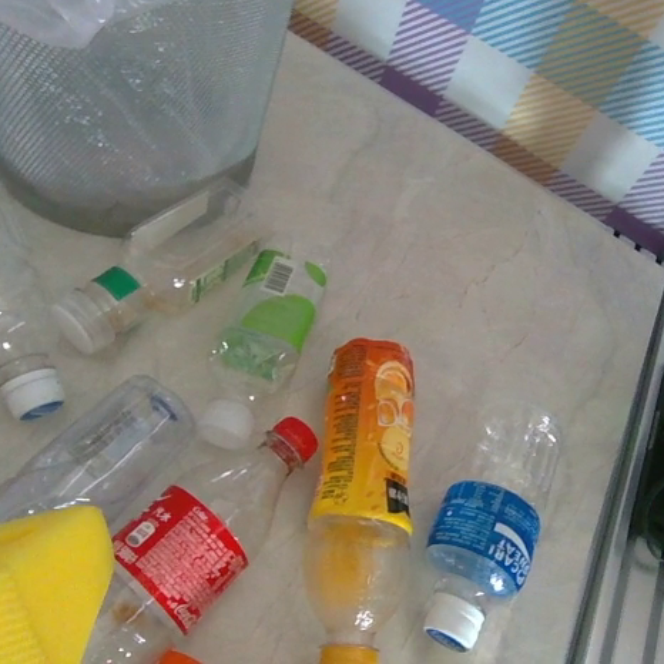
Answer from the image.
What is the current distance between the fingertips and the white cap @ 455,620?

The fingertips are 26.1 cm from the white cap @ 455,620.

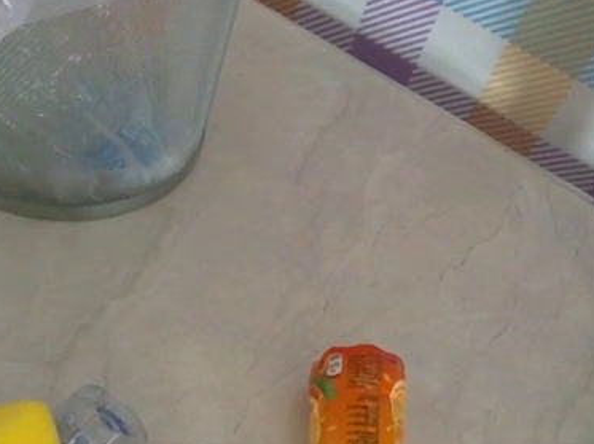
What is the current distance between the fingertips and the bin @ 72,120?

The fingertips are 36.6 cm from the bin.

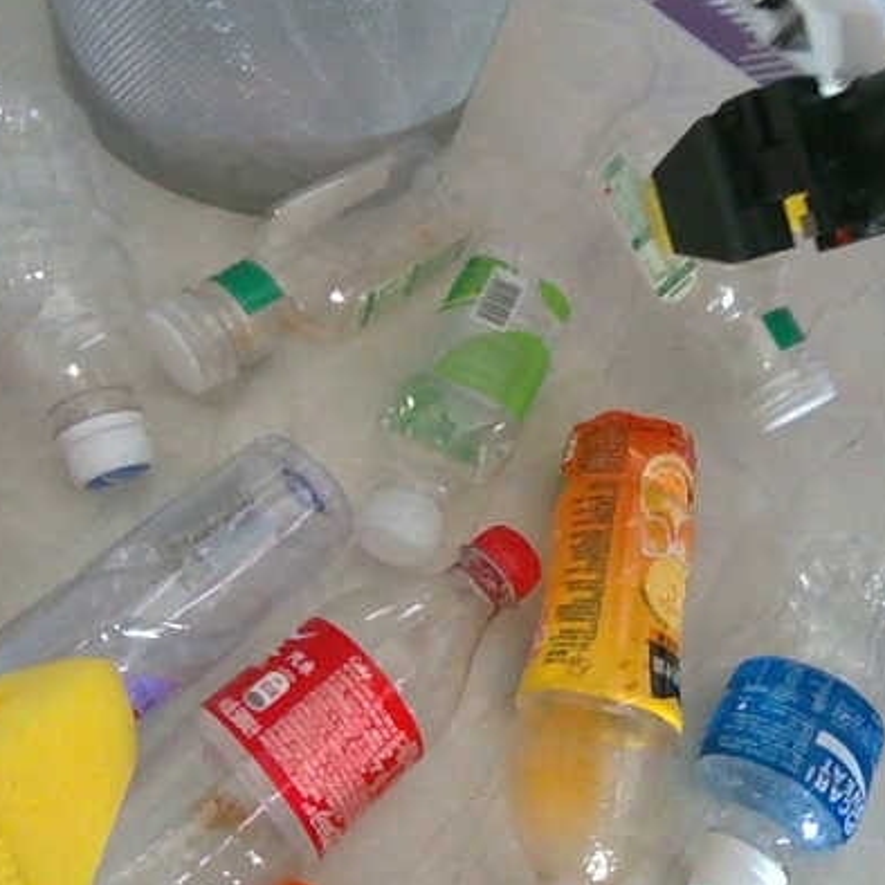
What is the current distance between the fingertips and the white cap @ 106,448?

The fingertips are 29.3 cm from the white cap @ 106,448.

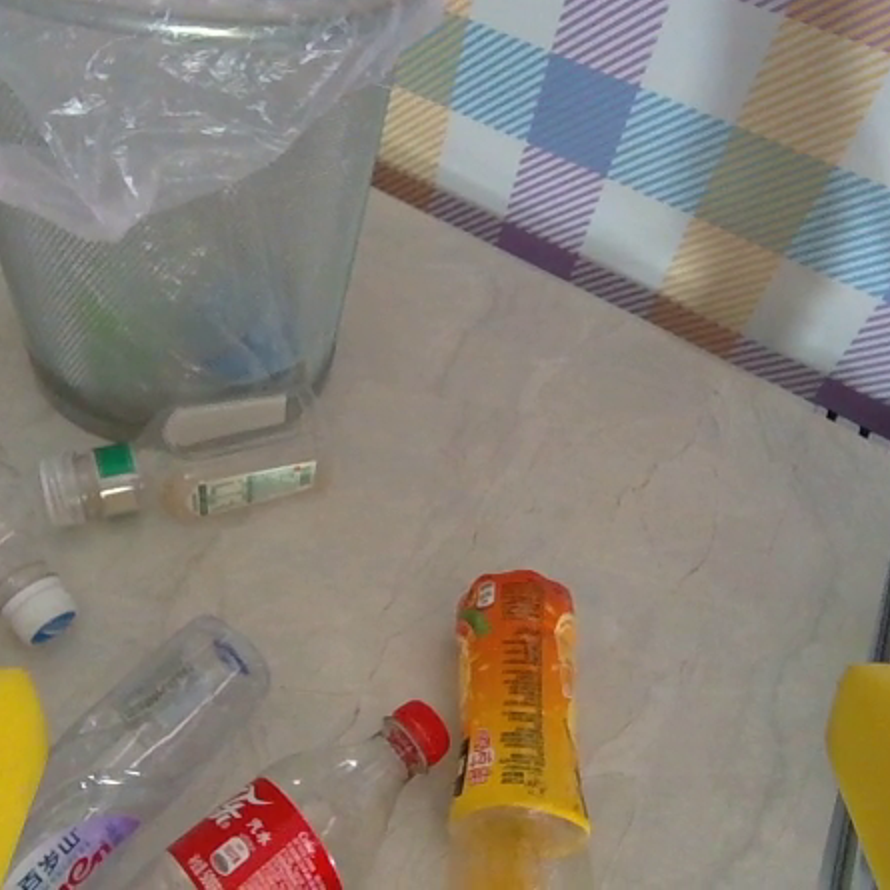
What is the current distance between the fingertips and the red cap?

The fingertips are 29.3 cm from the red cap.

